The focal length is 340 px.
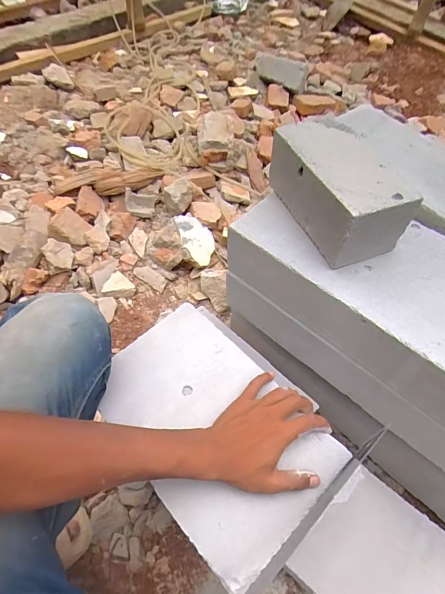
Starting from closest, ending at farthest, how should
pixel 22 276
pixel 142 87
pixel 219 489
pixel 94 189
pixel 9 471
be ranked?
pixel 9 471 < pixel 219 489 < pixel 22 276 < pixel 94 189 < pixel 142 87

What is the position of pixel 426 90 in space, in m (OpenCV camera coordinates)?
(0.811, -0.817, 1.357)

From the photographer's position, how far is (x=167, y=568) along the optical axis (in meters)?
0.617

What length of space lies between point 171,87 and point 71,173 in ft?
1.703

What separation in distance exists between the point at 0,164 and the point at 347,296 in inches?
43.73

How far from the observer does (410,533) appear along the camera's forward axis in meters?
0.528

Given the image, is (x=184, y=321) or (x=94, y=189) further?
(x=94, y=189)

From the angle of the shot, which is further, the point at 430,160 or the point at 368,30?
the point at 368,30

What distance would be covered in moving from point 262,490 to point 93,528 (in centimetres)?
43.9

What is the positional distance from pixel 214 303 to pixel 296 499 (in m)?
0.553

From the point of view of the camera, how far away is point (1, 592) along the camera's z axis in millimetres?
350

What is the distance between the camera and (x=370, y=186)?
1.318 feet

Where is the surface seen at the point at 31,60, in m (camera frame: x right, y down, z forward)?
(-0.707, -0.876, 1.268)

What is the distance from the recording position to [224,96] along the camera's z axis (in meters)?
1.299

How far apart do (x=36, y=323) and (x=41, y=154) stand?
0.914 meters

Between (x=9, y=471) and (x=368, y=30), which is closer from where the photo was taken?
(x=9, y=471)

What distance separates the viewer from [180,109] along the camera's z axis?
124.2 cm

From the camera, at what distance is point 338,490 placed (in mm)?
388

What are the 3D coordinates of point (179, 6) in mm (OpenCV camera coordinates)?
(-177, -1197, 1409)

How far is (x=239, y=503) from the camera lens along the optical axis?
39.2 centimetres

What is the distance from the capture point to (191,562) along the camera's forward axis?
620mm

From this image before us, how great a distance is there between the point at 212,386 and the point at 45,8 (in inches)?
64.40

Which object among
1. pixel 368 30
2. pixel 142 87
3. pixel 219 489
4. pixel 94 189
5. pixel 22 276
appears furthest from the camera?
pixel 368 30
